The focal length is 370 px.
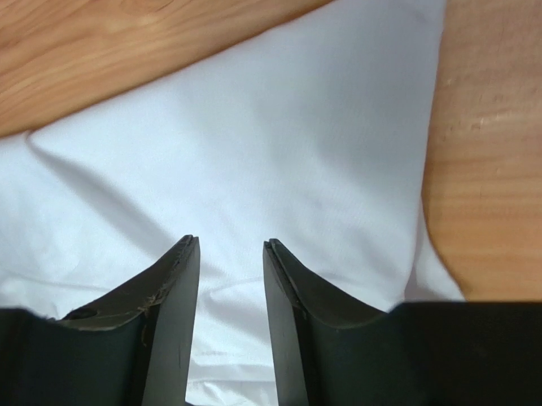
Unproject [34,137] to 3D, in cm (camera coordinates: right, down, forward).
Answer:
(-15.9, -4.5, 22.8)

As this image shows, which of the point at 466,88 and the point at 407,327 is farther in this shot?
the point at 466,88

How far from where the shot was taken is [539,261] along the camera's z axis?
177mm

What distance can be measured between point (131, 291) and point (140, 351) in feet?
0.10

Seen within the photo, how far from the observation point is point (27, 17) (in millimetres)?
181

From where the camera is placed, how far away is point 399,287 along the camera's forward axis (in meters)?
0.21

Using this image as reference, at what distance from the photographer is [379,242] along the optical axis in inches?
7.76

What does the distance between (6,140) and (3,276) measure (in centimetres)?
21.6

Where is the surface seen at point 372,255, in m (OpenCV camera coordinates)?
(0.054, 0.029, 0.204)

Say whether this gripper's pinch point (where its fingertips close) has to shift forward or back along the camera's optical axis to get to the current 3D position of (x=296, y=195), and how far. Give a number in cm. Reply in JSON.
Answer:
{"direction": "forward", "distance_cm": 4.7}

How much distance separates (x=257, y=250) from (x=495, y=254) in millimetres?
122

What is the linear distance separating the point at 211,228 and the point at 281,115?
9.3 centimetres

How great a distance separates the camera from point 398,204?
7.12 inches

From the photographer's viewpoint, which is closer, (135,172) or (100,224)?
(135,172)

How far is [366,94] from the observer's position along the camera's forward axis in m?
0.15

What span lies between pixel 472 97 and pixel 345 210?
0.07 meters

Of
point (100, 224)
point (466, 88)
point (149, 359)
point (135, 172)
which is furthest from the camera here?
point (100, 224)

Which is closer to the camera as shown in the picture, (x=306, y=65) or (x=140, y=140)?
(x=306, y=65)

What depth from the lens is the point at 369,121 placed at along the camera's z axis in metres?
0.16

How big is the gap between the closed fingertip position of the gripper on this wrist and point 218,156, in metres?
0.06

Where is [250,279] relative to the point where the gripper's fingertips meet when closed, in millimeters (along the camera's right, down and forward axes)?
(3, 35, 99)

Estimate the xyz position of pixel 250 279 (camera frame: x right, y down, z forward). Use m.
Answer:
(-0.014, 0.052, 0.249)

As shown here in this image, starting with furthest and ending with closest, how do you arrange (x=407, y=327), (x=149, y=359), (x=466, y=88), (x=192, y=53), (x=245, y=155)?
(x=245, y=155), (x=192, y=53), (x=466, y=88), (x=149, y=359), (x=407, y=327)

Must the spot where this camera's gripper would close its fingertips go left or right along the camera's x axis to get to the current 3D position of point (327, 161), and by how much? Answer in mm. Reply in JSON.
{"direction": "right", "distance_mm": 44}

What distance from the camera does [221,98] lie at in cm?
17.5

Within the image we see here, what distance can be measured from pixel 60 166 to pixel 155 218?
0.07 meters

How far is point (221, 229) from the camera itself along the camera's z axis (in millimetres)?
227
